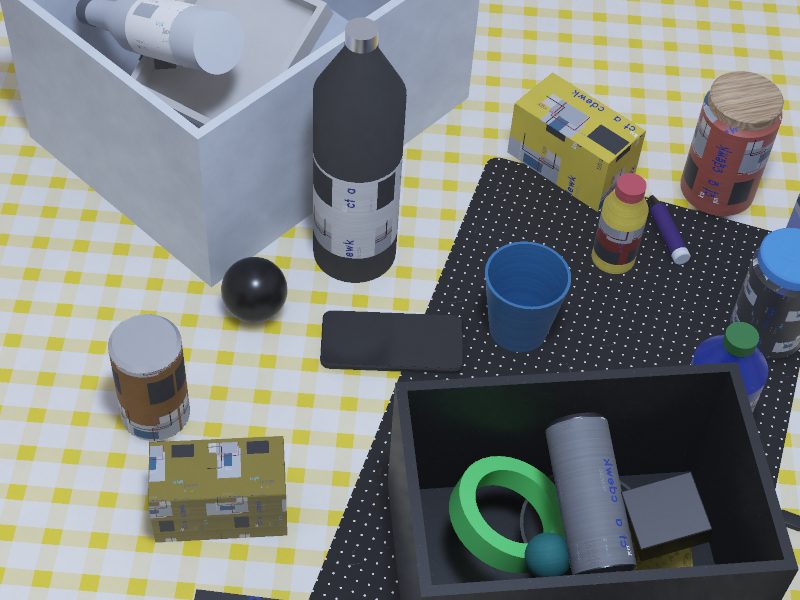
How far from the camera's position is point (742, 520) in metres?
1.257

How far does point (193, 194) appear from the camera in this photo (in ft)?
4.647

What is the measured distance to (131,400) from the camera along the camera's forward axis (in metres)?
1.344

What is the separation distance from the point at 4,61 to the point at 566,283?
0.728 meters

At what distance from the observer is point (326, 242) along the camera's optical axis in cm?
149.3

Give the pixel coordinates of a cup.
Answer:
(528, 286)

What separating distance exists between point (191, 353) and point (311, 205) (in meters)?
0.221

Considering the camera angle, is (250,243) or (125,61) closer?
(250,243)

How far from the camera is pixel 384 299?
4.975 ft

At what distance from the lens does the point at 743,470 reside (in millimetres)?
1247

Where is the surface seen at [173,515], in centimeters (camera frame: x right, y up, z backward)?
(-20.0, -19.1, -129.7)

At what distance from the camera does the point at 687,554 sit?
1.246 meters

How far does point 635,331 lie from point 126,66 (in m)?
0.652

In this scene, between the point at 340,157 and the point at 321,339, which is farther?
the point at 321,339

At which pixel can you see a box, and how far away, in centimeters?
(574, 140), 155.7 centimeters

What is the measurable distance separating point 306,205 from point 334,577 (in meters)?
0.430

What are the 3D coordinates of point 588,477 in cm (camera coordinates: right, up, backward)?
(15.4, -14.5, -120.0)

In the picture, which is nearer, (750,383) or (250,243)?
(750,383)

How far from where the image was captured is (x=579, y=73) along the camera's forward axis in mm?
1736
